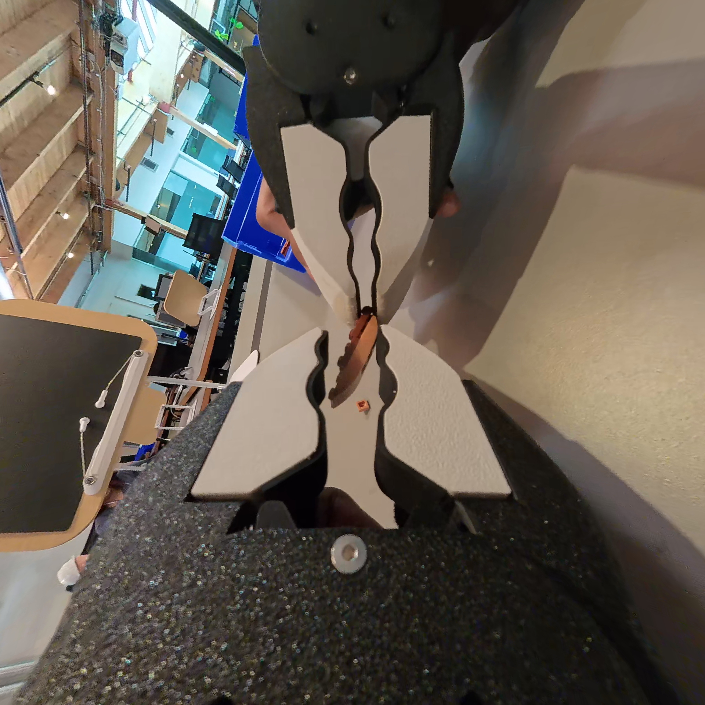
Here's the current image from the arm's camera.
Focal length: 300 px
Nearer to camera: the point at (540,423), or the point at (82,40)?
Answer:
the point at (540,423)
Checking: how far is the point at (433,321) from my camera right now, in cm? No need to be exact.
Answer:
approx. 19 cm
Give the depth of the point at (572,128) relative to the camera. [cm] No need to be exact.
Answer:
approx. 15 cm
